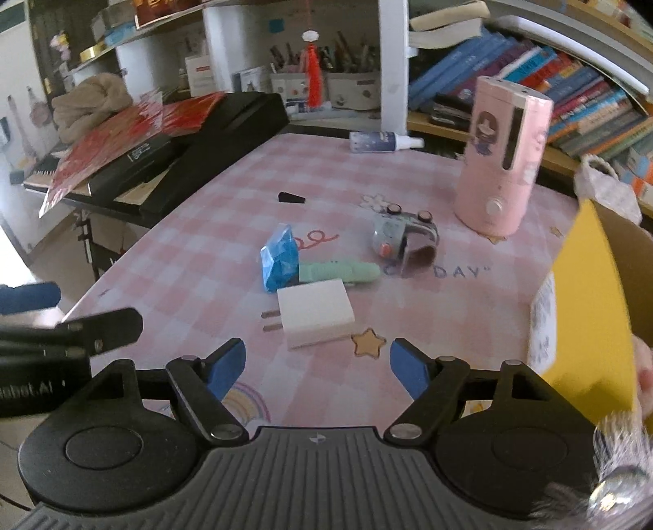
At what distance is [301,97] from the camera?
621 millimetres

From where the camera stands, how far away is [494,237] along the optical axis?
298 mm

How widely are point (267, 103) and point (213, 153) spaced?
175 millimetres

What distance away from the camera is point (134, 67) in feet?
2.22

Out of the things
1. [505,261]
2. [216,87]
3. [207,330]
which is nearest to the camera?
[207,330]

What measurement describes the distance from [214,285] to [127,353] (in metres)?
0.10

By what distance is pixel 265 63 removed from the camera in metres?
0.66

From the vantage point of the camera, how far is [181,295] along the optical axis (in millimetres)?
269

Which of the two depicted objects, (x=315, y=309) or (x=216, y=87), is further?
(x=216, y=87)

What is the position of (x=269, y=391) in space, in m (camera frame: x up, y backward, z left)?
(-0.085, -0.202, 0.033)

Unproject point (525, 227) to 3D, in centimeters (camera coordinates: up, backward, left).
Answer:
(5.4, -30.9, -25.8)

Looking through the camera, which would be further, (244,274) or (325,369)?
(244,274)

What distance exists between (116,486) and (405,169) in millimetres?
451

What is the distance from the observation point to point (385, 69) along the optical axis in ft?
1.28

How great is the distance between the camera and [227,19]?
51.7 cm

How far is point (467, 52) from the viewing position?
1.223 feet

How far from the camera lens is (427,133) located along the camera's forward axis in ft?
1.52

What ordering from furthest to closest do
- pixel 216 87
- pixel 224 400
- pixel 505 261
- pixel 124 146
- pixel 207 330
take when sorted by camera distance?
pixel 216 87 → pixel 124 146 → pixel 505 261 → pixel 207 330 → pixel 224 400

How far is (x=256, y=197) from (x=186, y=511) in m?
0.37

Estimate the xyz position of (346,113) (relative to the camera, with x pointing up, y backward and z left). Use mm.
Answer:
(339, -589, -66)

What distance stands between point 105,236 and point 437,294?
134.8 centimetres

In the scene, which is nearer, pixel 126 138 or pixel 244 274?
pixel 244 274

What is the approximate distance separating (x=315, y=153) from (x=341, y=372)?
363 millimetres
